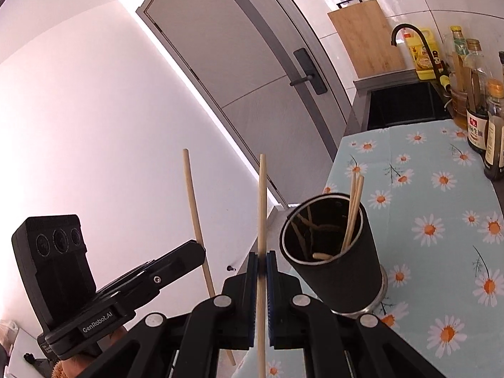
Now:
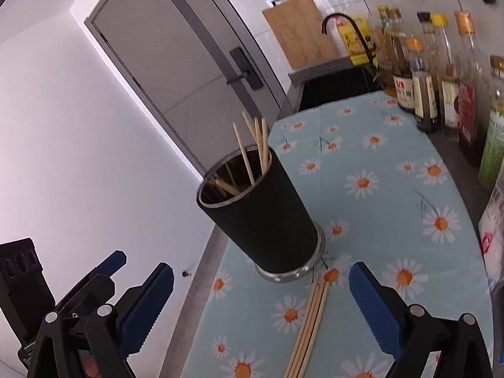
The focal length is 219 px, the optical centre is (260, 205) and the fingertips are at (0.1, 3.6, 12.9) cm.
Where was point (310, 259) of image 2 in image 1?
[371, 302]
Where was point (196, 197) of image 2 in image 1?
[278, 239]
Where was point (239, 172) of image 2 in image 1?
[317, 213]
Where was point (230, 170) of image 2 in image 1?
[309, 210]
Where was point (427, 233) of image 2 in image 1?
[476, 294]
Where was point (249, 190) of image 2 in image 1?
[339, 255]
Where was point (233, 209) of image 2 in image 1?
[320, 270]
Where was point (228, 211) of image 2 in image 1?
[315, 270]
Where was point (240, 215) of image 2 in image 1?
[326, 275]
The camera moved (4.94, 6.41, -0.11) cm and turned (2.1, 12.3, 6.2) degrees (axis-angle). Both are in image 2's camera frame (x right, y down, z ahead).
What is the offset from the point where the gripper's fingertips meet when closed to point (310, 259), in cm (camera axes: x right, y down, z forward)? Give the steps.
Match in image 1: (371, 302)
Lens distortion: too large to triangulate
Depth by eye ≈ 29.9 cm
Right of the camera ≈ 7.1 cm
Down from the camera ≈ 7.6 cm
From the fingertips = (right, down, depth) - fingertips = (7.1, 7.6, 29.9) - (0.1, 3.6, 12.9) = (7.0, 4.0, 17.0) cm
If I closed now, would that point be between the fingertips? no
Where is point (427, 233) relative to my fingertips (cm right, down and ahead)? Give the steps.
Match in image 1: (476, 294)
Lens distortion: too large to triangulate
Depth by eye ≈ 23.2 cm
Right of the camera ≈ 22.7 cm
Down from the camera ≈ 3.8 cm
From the fingertips = (right, down, depth) - fingertips = (22.7, 3.8, 23.2) - (0.1, 3.6, 12.9) = (22.6, 0.2, 10.3) cm
If I closed now, would that point be between the fingertips? no
